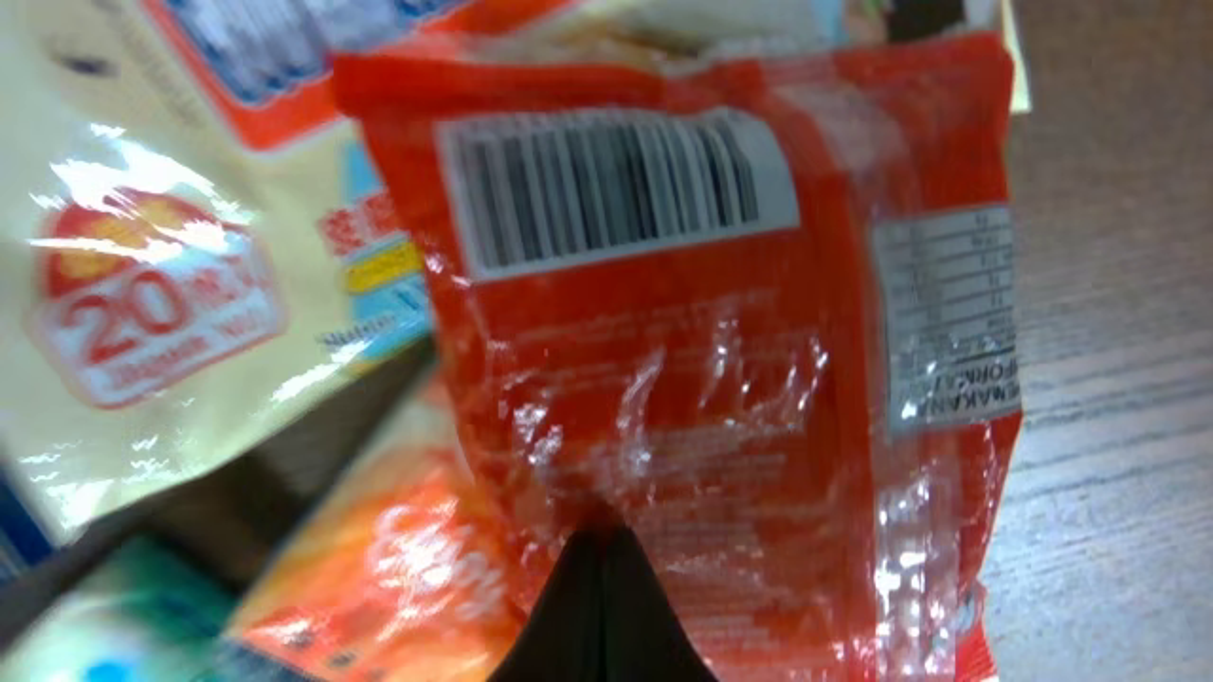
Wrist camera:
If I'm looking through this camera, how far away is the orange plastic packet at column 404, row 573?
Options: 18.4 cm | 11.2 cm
11.2 cm
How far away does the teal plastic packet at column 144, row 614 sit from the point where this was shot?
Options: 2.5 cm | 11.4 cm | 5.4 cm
11.4 cm
